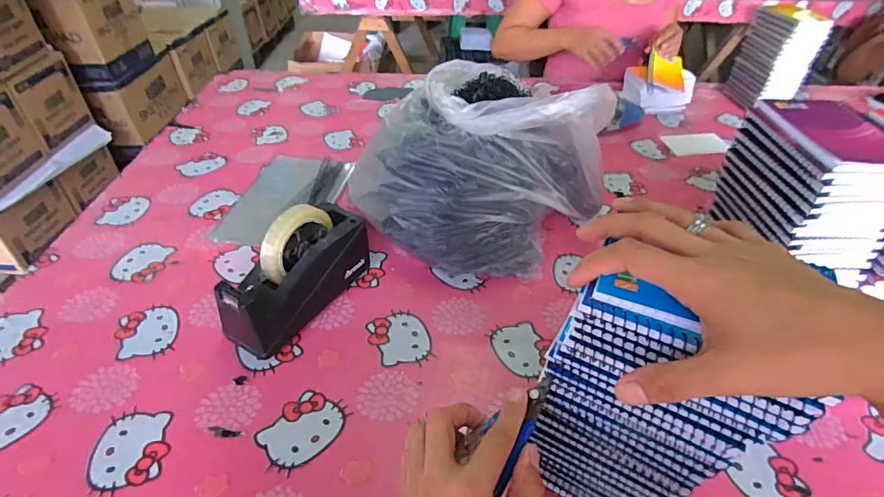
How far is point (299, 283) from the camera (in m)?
0.555
